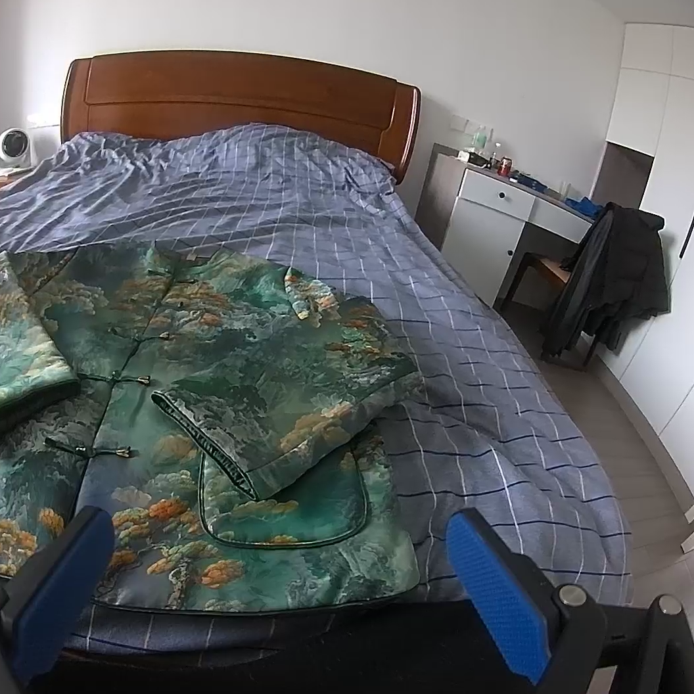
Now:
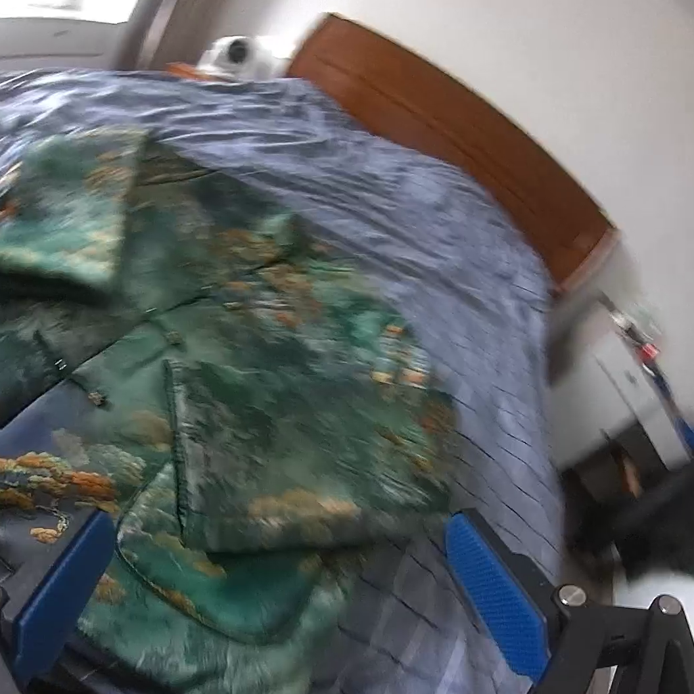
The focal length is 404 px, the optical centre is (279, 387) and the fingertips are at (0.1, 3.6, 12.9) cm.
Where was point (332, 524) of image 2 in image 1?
[340, 423]
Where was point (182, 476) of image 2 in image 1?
[221, 458]
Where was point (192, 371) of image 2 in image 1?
[176, 389]
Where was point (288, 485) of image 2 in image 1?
[294, 419]
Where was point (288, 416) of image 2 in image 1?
[260, 377]
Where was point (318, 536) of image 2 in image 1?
[338, 437]
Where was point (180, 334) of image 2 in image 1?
[145, 376]
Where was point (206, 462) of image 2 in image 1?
[231, 437]
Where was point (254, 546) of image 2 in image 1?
[301, 471]
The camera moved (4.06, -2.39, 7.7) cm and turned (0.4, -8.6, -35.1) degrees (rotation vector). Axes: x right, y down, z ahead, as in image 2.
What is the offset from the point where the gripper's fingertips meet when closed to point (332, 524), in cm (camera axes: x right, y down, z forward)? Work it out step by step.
Match in image 1: (340, 423)
Lens distortion: too large to triangulate
Depth by eye ≈ 31.2 cm
Right of the camera ≈ 4.3 cm
Down from the camera ≈ 11.0 cm
Offset = (right, down, depth) − fingertips = (4.3, 11.0, 31.2) − (0.1, 3.6, 12.9) = (4.2, 7.4, 18.3) cm
Between the fingers? no
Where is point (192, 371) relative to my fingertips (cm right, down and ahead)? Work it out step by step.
Match in image 1: (176, 389)
Lens distortion: small
Without the rotation = (176, 389) rotated by (-0.4, 8.6, 35.1) degrees = (251, 351)
Disparity in x = 251 − 192 = 59 px
Pixels from centre = 251 − 279 = -28 px
Depth = (focal length × move right − pixels from centre × move ahead) / disparity = (404 × 4.06 − (-28) × 7.7) / 59 = (1640.24 − (-215.6)) / 59 = 1855.84 / 59 = 31.5 cm
Right of the camera = (x − centre x) × depth / focal length = (192 − 279) × 31.5 / 404 = -6.8 cm
Down from the camera = (y − centre y) × depth / focal length = (371 − 387) × 31.5 / 404 = -1.2 cm
Offset = (right, down, depth) − fingertips = (-6.8, -1.2, 31.5) − (0.1, 3.6, 12.9) = (-6.9, -4.8, 18.6) cm
Between the fingers? no
